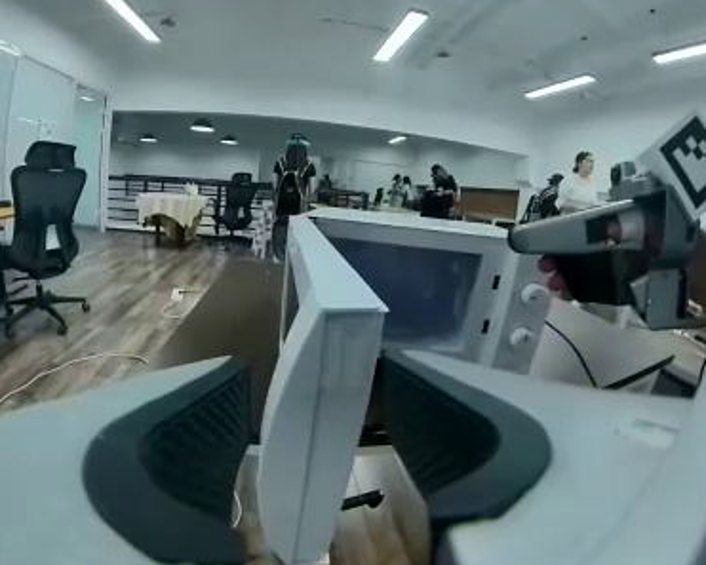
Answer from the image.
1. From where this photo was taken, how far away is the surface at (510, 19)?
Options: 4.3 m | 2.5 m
2.5 m
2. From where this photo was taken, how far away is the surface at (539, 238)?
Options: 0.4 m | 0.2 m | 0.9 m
0.2 m
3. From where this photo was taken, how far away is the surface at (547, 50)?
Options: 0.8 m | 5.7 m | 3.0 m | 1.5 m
3.0 m
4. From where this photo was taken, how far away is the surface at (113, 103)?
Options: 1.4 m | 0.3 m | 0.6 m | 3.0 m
3.0 m
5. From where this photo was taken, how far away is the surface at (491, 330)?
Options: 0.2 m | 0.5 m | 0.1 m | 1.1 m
0.5 m
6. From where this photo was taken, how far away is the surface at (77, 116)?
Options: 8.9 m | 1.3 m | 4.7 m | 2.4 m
2.4 m
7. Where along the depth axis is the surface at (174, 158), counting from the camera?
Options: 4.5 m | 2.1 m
4.5 m
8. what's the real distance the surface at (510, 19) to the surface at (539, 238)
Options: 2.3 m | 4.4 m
4.4 m
